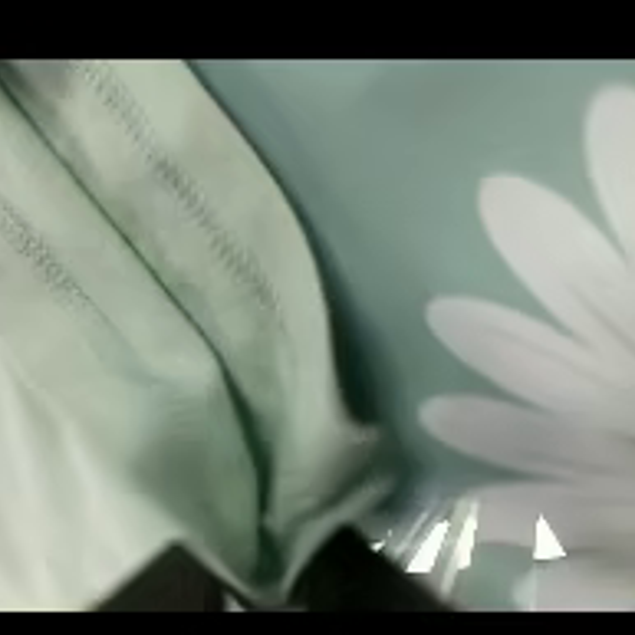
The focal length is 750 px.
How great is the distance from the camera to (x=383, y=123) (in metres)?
0.12

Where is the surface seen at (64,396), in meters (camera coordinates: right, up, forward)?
(-0.060, -0.019, 0.175)

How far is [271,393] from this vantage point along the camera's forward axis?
0.15 metres

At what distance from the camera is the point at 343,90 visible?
4.71 inches

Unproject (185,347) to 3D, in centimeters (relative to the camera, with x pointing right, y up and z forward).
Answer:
(-2.7, -0.6, 15.4)

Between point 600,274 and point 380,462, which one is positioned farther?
point 380,462

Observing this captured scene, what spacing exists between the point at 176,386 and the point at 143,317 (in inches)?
0.64

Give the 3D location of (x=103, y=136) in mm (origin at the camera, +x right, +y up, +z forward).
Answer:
(-40, 34, 141)

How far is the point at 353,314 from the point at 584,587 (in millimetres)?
65

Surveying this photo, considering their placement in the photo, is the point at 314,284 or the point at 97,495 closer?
the point at 314,284

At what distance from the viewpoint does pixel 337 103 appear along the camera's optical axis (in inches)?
4.71

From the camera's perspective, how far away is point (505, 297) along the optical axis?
121 mm

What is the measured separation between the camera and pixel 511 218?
11.5cm

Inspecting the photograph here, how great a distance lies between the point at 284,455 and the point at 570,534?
0.05 metres

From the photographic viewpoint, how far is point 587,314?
11.5cm

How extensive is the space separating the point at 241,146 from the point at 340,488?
0.222 feet

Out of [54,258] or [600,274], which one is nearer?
[600,274]

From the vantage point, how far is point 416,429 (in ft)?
0.47

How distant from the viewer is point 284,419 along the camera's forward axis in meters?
0.15

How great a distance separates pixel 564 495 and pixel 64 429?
0.12 m
